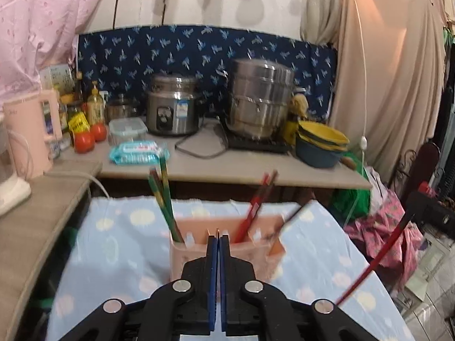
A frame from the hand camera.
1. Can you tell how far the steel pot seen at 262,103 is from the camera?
The steel pot seen at 262,103 has a depth from the camera of 0.820 m.
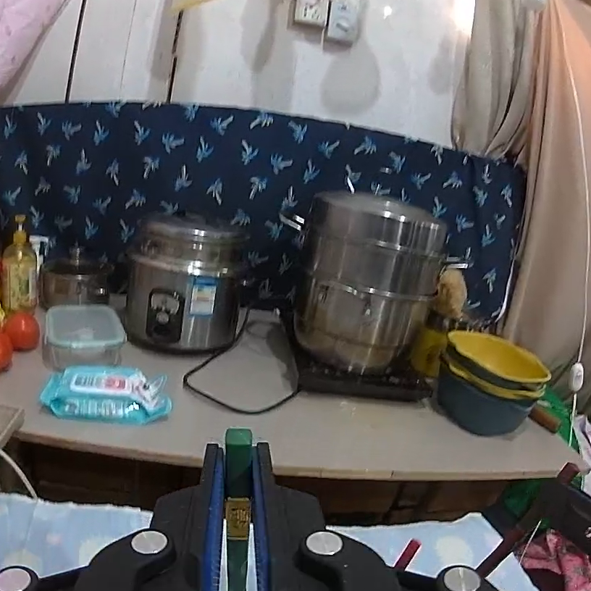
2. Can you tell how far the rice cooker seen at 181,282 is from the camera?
The rice cooker seen at 181,282 has a depth from the camera of 0.832 m.
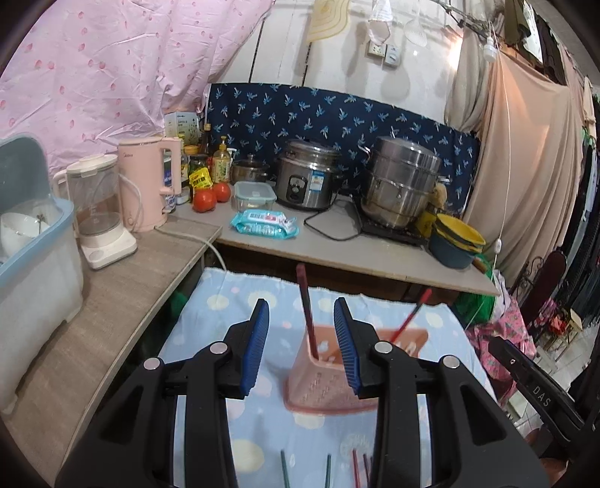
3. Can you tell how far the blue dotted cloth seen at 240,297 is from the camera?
The blue dotted cloth seen at 240,297 has a depth from the camera of 0.470 m.
